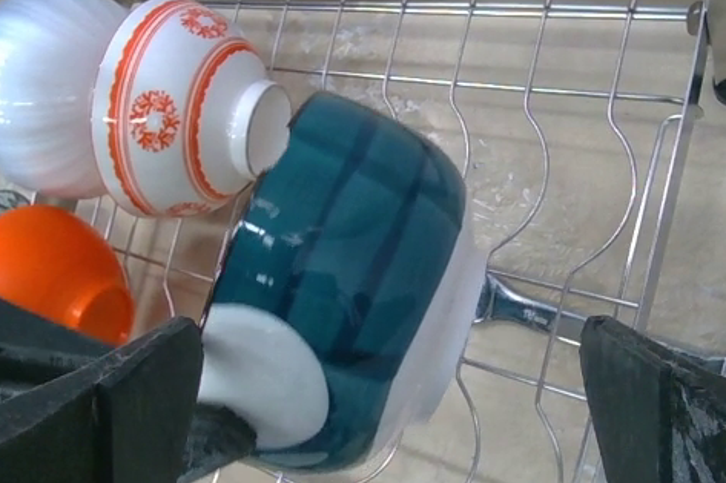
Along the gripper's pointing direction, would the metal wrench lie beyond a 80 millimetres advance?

Yes

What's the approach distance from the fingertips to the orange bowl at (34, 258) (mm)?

~135 millimetres

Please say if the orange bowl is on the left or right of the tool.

Left

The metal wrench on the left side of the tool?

No

